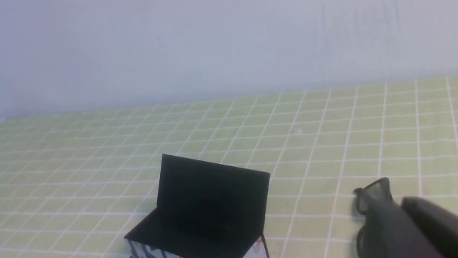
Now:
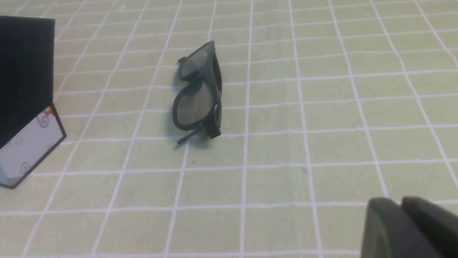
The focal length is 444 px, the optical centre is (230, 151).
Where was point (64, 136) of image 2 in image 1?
[267, 257]
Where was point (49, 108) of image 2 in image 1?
[260, 237]
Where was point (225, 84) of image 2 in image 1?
hidden
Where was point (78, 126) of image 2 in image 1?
[276, 248]
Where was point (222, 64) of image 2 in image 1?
[394, 196]
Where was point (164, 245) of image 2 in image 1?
out of view
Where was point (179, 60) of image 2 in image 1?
[355, 190]
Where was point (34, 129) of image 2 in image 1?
[251, 254]
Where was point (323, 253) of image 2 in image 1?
out of view
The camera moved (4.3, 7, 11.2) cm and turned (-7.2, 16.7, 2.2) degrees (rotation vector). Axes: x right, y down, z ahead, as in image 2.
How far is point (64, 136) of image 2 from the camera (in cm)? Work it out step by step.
Same point in image 1: (267, 257)
Lens distortion: small
With the camera's turn undone = (267, 257) rotated by (7.2, -16.7, -2.2) degrees = (140, 201)
Disparity in x = 140 − 64 = 76 px
Pixels from centre = 140 − 230 = -90 px
Depth = (focal length × move right − pixels from centre × move ahead) ÷ disparity = (444 × 4.3 − (-90) × 11.2) ÷ 76 = (1909.2 − (-1008)) ÷ 76 = 2917.2 ÷ 76 = 38.4 cm
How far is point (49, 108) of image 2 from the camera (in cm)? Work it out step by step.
Same point in image 1: (260, 237)
Lens distortion: small
With the camera's turn undone = (260, 237) rotated by (7.2, -16.7, -2.2) degrees = (132, 182)
Disparity in x = 132 − 49 = 83 px
Pixels from centre = 132 − 230 = -98 px
Depth = (focal length × move right − pixels from centre × move ahead) ÷ disparity = (444 × 4.3 − (-98) × 11.2) ÷ 83 = (1909.2 − (-1097.6)) ÷ 83 = 3006.8 ÷ 83 = 36.2 cm
